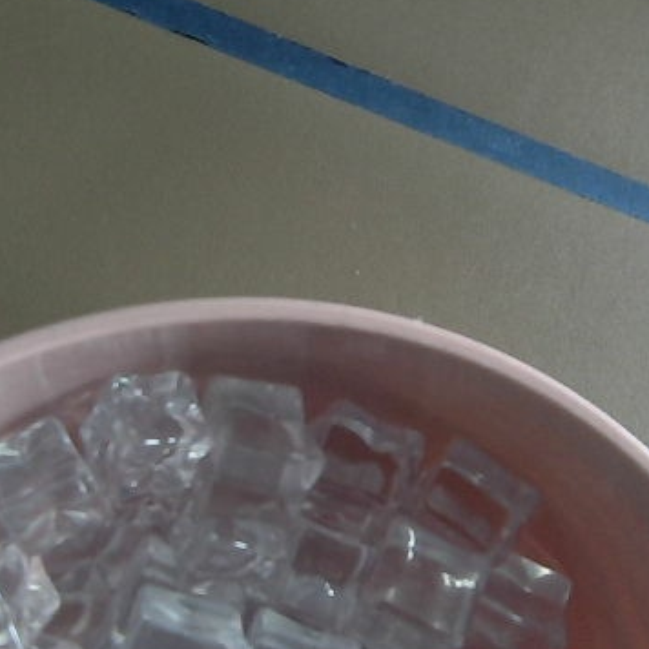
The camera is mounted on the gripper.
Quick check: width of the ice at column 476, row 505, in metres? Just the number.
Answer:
0.023
